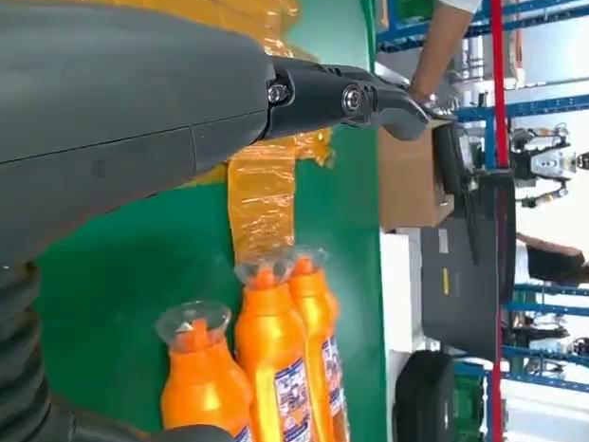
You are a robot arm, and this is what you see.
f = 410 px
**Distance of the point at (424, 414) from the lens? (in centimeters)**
Depth: 86.2 centimeters.

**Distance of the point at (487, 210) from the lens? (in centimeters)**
Depth: 90.1 centimeters.

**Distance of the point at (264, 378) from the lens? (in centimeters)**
Depth: 40.3 centimeters.

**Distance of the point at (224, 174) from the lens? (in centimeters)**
Depth: 43.1 centimeters.

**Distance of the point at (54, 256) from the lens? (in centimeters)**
Depth: 28.4 centimeters.

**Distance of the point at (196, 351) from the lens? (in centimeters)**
Depth: 33.7 centimeters.

